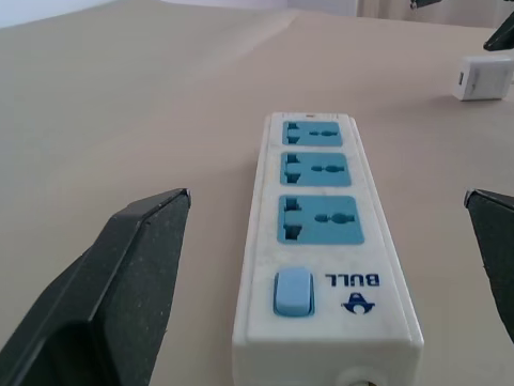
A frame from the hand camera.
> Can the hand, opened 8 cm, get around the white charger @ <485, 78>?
yes
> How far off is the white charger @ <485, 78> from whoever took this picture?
~36.7 cm
